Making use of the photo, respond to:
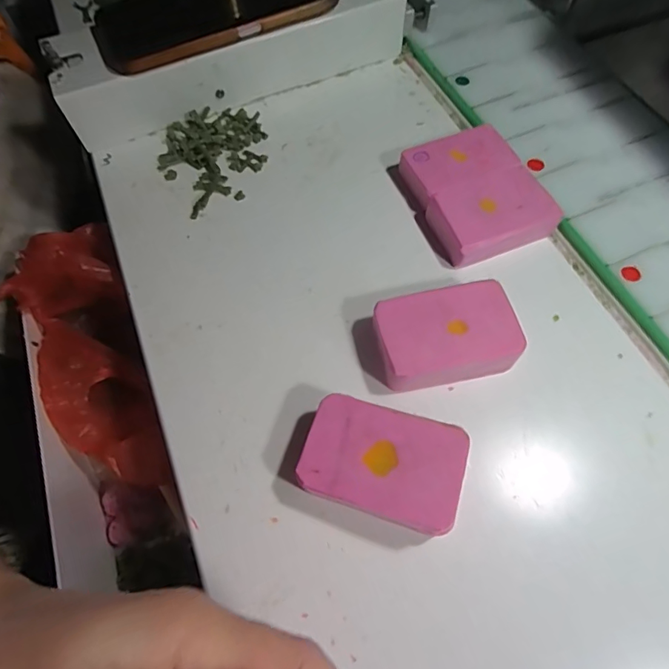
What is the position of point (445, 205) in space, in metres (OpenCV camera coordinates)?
(0.067, -0.079, 0.277)

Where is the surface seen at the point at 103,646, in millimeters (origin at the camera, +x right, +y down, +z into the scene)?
(-64, 86, 125)

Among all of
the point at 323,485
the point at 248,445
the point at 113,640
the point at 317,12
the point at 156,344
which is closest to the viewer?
the point at 113,640

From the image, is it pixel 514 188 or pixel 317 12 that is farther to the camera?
pixel 317 12

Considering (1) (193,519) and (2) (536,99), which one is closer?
(1) (193,519)

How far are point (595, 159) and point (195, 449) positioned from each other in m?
0.309

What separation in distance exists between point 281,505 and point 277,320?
10.2cm

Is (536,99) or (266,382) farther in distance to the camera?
(536,99)

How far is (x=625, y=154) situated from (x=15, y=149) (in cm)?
52.0

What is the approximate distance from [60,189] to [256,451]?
36.2cm

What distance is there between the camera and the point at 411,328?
23.3 cm

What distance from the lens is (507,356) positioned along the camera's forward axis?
229 millimetres

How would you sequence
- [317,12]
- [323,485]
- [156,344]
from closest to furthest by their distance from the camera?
[323,485], [156,344], [317,12]

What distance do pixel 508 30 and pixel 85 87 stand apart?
324 millimetres

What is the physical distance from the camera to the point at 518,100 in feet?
1.081

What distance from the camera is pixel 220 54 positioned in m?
0.312

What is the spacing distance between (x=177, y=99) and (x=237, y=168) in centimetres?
6.7

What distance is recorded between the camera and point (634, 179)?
29.3 cm

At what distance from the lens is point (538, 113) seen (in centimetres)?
32.2

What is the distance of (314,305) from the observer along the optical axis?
268mm

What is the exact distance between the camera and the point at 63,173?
448 millimetres

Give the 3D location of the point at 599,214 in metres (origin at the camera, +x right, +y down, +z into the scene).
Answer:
(0.165, -0.075, 0.283)

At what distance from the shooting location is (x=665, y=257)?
0.873 feet
